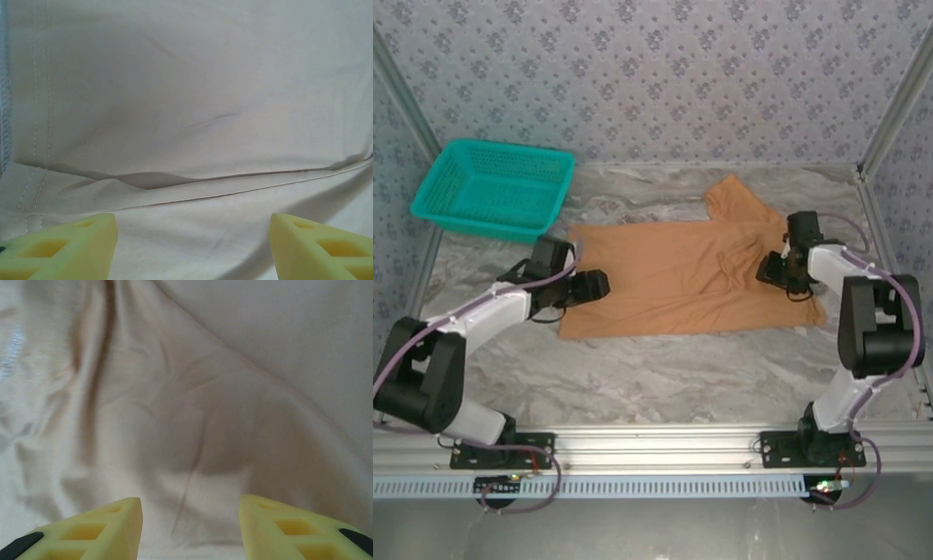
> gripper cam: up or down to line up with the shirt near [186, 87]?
Up
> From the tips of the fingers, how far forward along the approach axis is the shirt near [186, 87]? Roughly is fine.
About 9 cm
